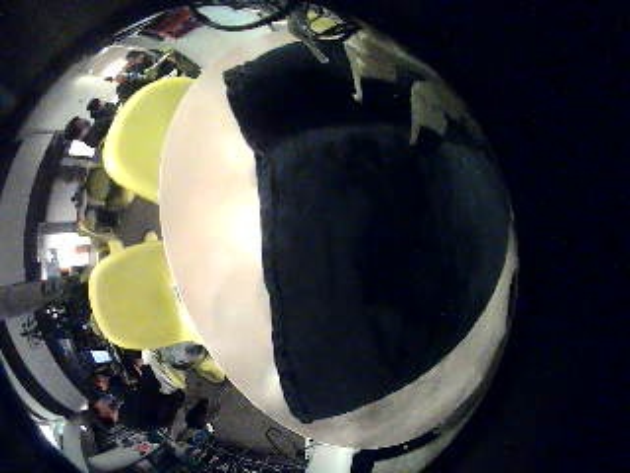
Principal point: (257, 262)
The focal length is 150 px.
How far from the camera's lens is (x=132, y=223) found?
1831mm

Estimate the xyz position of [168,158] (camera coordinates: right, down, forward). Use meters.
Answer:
(-0.121, -0.142, 0.155)

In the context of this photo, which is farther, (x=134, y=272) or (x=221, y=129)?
(x=134, y=272)

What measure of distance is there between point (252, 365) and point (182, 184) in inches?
8.21

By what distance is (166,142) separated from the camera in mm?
157

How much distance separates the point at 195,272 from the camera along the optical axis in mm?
145

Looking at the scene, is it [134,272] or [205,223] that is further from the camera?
[134,272]

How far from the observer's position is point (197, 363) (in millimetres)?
1033

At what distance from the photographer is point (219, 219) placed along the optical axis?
126 mm

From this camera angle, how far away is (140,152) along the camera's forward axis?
225 millimetres

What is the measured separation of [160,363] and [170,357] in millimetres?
111

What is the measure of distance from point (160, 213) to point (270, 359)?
0.213m

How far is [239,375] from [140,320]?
606mm

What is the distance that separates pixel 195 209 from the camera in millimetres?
138

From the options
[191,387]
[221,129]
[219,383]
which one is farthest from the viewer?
[219,383]

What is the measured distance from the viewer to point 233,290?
0.417ft

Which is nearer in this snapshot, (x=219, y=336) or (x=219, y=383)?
(x=219, y=336)

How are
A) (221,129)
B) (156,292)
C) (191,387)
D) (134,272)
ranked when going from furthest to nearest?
1. (191,387)
2. (156,292)
3. (134,272)
4. (221,129)

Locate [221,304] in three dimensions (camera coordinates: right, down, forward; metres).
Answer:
(-0.033, 0.040, 0.134)

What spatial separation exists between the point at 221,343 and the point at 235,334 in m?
0.026

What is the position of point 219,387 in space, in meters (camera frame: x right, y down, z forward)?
(-0.403, 1.354, 1.262)

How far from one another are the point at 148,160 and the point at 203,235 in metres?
0.303

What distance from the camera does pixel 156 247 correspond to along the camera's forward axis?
538 mm
